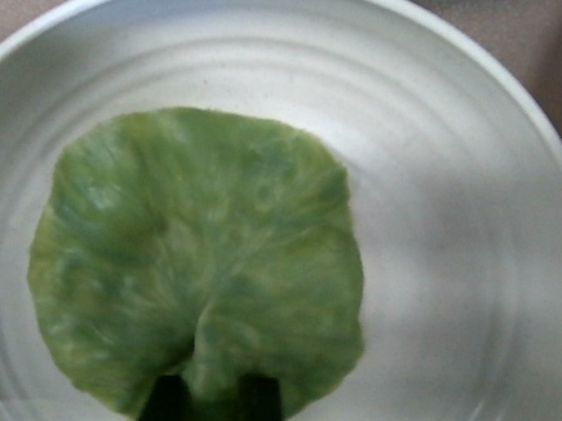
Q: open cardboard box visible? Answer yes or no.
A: No
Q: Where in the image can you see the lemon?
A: No lemon in view
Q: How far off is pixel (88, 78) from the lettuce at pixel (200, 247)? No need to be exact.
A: 5 centimetres
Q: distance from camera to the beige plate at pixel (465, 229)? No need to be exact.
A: 14 centimetres
